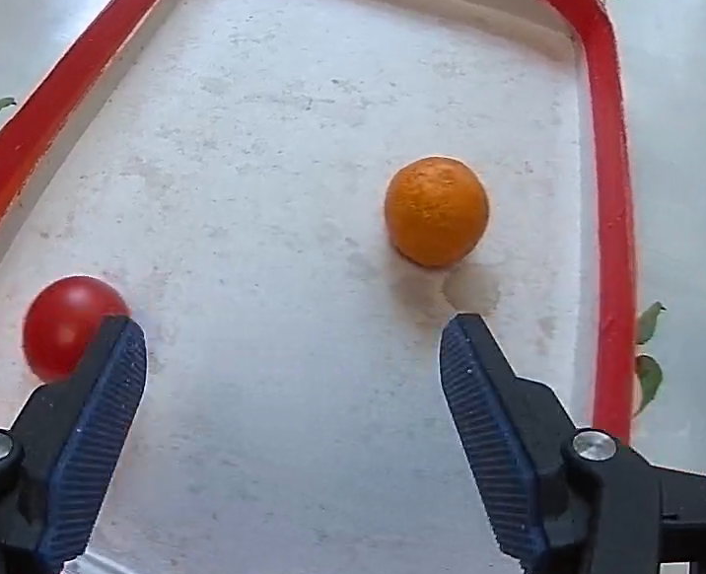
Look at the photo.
Do you think pixel (28, 66) or pixel (632, 25) is closer to the camera? Tell me briefly.

Measured from the camera, the closer of pixel (28, 66) and pixel (632, 25) is pixel (28, 66).

Do you think pixel (458, 181) or pixel (596, 193) is closer to the camera? Tell me briefly.

Measured from the camera, the closer of pixel (458, 181) and pixel (596, 193) is pixel (458, 181).

Do you think pixel (215, 471) or pixel (365, 238) is closer to the camera? Tell me briefly.

Measured from the camera, the closer of pixel (215, 471) and pixel (365, 238) is pixel (215, 471).

